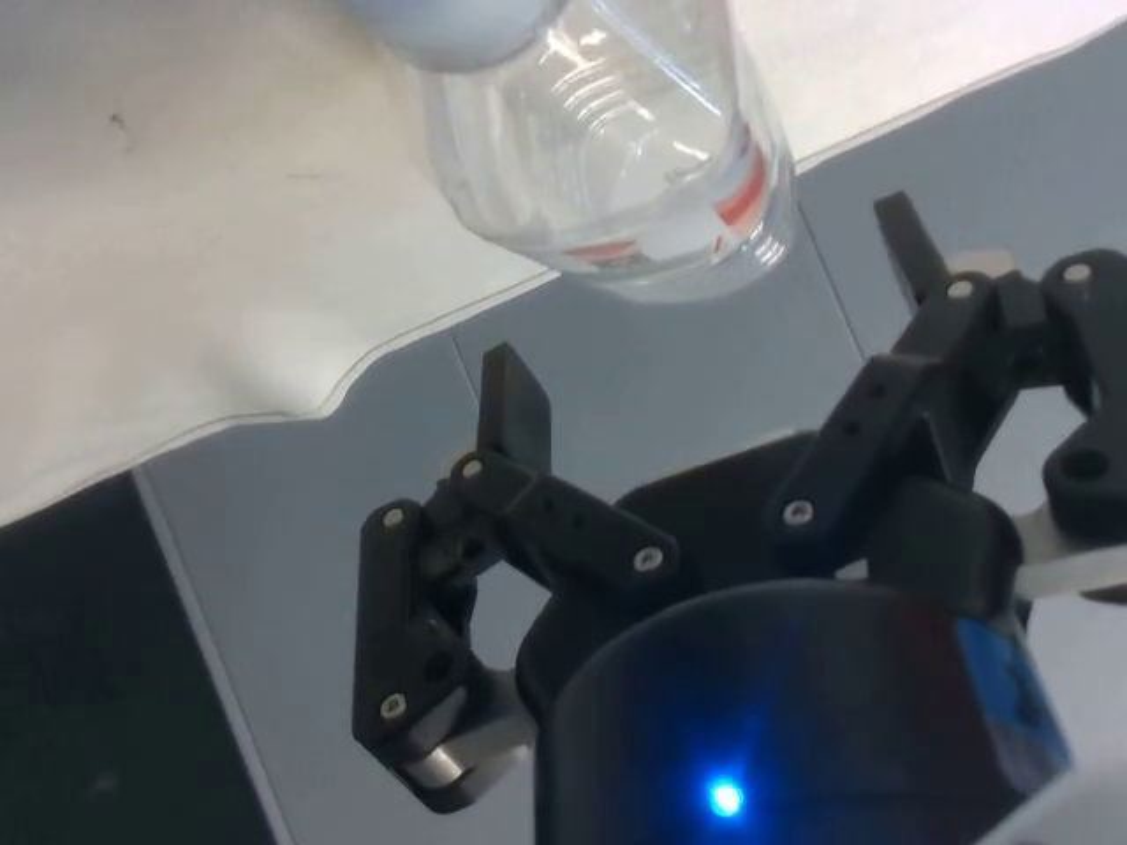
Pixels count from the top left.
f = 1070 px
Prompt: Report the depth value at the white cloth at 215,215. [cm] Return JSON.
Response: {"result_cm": 29}

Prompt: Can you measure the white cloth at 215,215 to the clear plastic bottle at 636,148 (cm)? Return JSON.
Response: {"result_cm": 15}

